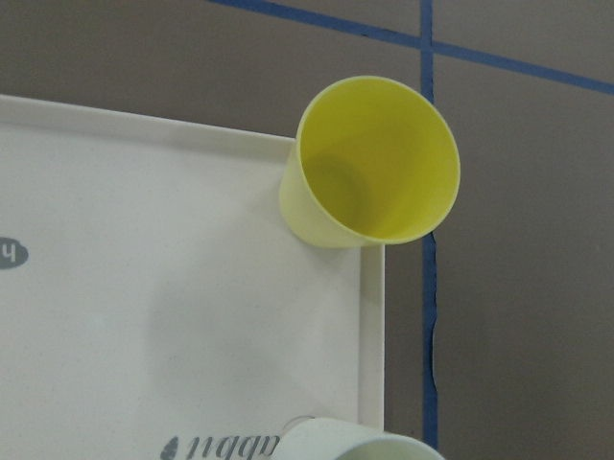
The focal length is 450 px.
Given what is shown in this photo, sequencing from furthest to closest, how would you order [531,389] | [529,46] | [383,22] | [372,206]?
1. [529,46]
2. [383,22]
3. [531,389]
4. [372,206]

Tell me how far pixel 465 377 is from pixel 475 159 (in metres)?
0.14

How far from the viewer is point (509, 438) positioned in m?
0.28

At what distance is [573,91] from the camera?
0.35 metres

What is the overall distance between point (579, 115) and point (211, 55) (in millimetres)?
278

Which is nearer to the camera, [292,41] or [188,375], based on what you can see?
[188,375]

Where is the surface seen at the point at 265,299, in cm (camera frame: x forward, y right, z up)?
(25.2, -2.4, -3.8)

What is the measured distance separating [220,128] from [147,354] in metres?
0.13

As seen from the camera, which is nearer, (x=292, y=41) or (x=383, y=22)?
(x=292, y=41)

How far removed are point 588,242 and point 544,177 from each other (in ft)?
0.19

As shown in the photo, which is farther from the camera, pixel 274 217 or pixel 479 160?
pixel 479 160

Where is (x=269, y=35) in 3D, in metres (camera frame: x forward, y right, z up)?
(0.284, -0.024, 0.125)

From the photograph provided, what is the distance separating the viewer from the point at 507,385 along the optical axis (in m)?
0.28

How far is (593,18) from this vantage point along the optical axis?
1.207 ft

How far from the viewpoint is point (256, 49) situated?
28.0 centimetres

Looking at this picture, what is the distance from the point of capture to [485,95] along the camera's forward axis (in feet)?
1.06

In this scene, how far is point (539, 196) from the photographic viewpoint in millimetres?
318

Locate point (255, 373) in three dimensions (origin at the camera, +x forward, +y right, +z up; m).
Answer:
(0.243, -0.028, -0.077)

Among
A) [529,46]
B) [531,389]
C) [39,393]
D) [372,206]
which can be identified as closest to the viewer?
[39,393]

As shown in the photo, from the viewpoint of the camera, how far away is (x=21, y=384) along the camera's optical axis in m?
0.21

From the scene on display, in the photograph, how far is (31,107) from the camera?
231mm

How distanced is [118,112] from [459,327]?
23.8cm

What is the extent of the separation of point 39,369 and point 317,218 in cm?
15.5
